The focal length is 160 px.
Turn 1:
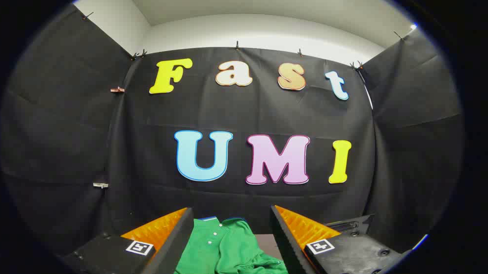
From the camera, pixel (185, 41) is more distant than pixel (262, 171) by 135mm.
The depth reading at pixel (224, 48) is 1023mm.
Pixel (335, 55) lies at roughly 1113mm from the camera.
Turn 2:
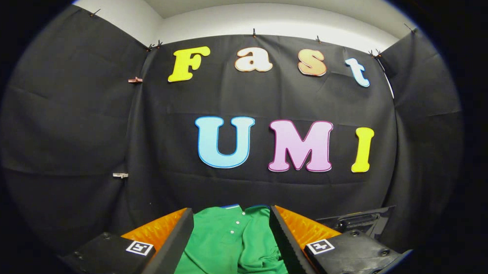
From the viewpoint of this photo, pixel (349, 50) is 887mm away.
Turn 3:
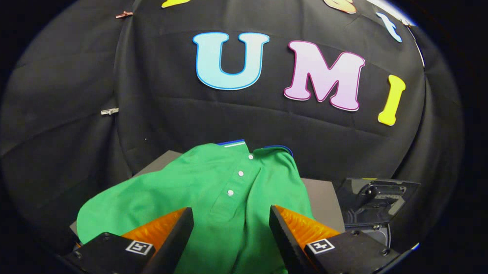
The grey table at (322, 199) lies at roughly 256mm from the camera.
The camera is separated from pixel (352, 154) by 725mm.
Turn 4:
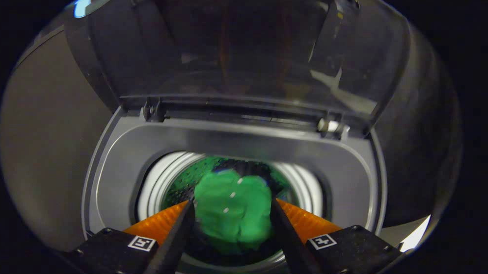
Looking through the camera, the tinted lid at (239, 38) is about 128mm away.
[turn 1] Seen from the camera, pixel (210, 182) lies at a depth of 848mm.
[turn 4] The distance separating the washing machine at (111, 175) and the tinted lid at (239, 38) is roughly 251mm.
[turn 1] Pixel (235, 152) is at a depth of 896mm.
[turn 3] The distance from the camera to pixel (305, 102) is 674mm.
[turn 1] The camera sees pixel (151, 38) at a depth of 1007mm.
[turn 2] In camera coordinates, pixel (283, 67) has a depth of 910mm.
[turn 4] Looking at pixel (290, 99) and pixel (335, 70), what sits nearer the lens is pixel (335, 70).
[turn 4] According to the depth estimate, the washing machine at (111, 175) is 162mm from the camera.
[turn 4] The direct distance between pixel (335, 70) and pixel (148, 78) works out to 225mm.
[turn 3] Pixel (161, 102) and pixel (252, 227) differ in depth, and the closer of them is pixel (252, 227).
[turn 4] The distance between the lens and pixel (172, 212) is 112mm.
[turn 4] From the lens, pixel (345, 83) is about 152mm away.
